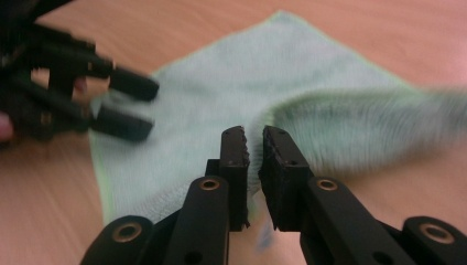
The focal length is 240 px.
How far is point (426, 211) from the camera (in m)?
0.140
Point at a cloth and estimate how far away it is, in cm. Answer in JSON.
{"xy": [236, 85], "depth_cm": 22.1}
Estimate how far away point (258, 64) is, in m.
0.235
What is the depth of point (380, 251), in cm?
4.6
